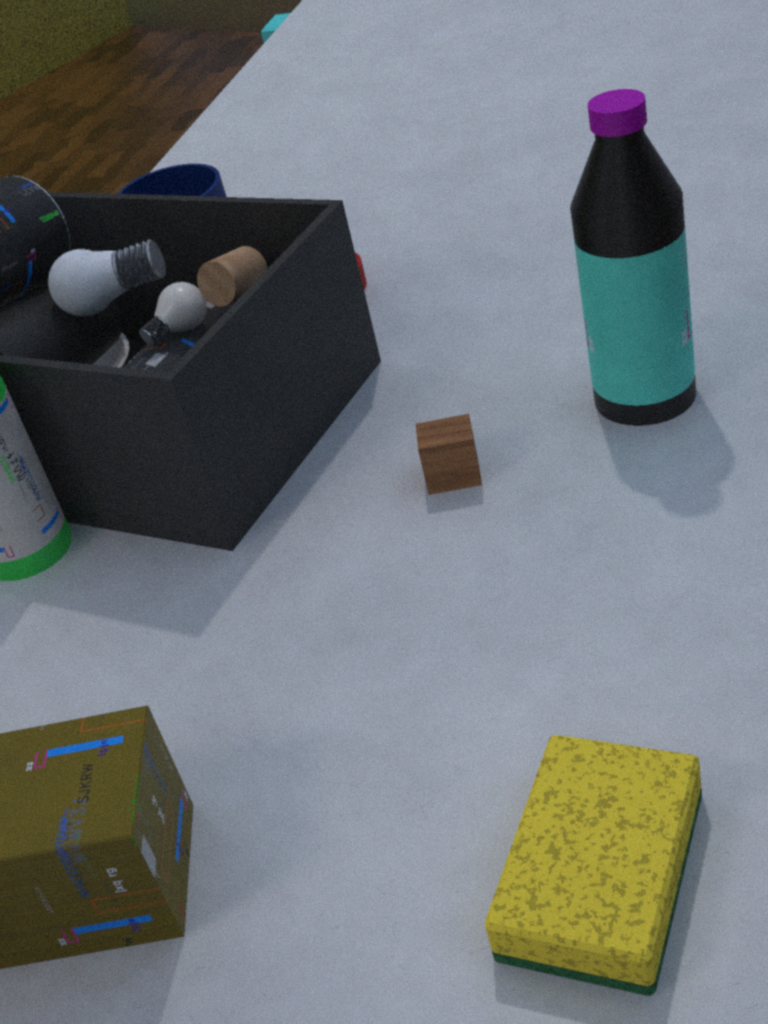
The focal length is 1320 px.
Question: nearer the camera? the sponge at pixel (597,864) or the bottle at pixel (633,269)
Answer: The sponge

Question: nearer the camera? the spot at pixel (633,818) or the block at pixel (448,454)
Answer: The spot at pixel (633,818)

Question: the spot at pixel (653,489) vs the spot at pixel (694,708), which is further away
Answer: The spot at pixel (653,489)

Question: Which of the spot at pixel (136,391) and the bulb at pixel (175,312) is at the front, depth-wise?
Answer: The spot at pixel (136,391)

